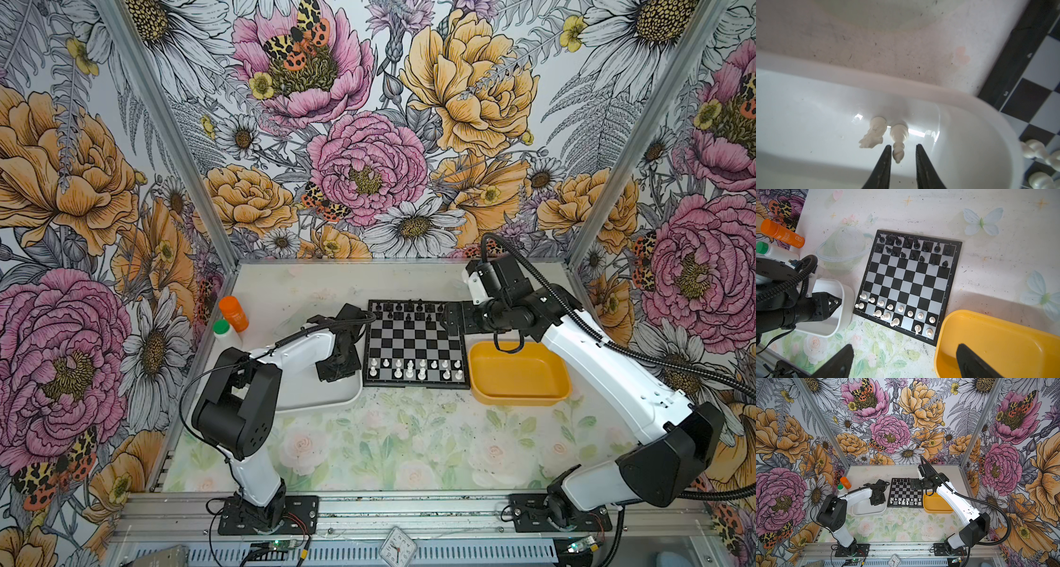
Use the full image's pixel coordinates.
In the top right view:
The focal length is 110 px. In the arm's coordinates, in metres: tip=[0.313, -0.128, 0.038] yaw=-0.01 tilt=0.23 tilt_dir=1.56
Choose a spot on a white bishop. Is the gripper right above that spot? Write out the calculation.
White bishop: pixel (898, 153)
Where the gripper would land: (903, 152)
Error right in the picture ≈ -0.004 m
Error up in the picture ≈ 0.004 m
Picture right, in the arm's axes = (cos(yaw), sin(yaw)) = (cos(-0.01), sin(-0.01)) = (1.000, -0.010)
Picture up, in the arm's axes = (-sin(yaw), cos(yaw)) = (0.010, 1.000)
Move = error right * picture right + error up * picture up = -0.004 * (1.000, -0.010) + 0.004 * (0.010, 1.000) = (-0.004, 0.004) m
Goal = tip + move = (0.313, -0.128) + (-0.004, 0.004) = (0.309, -0.124) m
Distance to move = sqrt((-0.004)^2 + 0.004^2) = 0.006 m
Lined up (within 0.02 m)? 0.006 < 0.02, so yes
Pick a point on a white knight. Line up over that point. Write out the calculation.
White knight: pixel (873, 136)
Where the gripper would land: (903, 152)
Error right in the picture ≈ -0.026 m
Error up in the picture ≈ 0.014 m
Picture right, in the arm's axes = (cos(yaw), sin(yaw)) = (cos(-0.01), sin(-0.01)) = (1.000, -0.010)
Picture up, in the arm's axes = (-sin(yaw), cos(yaw)) = (0.010, 1.000)
Move = error right * picture right + error up * picture up = -0.026 * (1.000, -0.010) + 0.014 * (0.010, 1.000) = (-0.026, 0.014) m
Goal = tip + move = (0.313, -0.128) + (-0.026, 0.014) = (0.287, -0.114) m
Distance to move = sqrt((-0.026)^2 + 0.014^2) = 0.030 m
Lined up before moving (within 0.02 m)? 0.030 >= 0.02, so no
